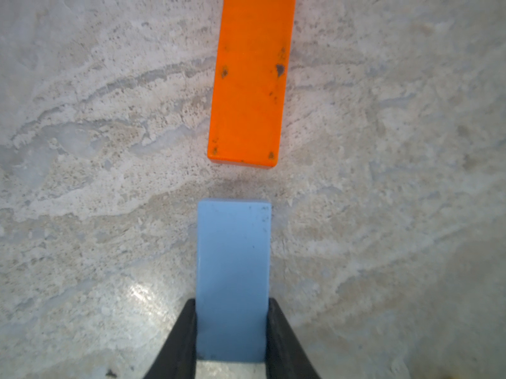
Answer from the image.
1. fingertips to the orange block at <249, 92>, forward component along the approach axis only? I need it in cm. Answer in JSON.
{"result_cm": 3.0}
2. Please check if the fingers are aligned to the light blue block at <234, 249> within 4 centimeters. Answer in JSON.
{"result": true}
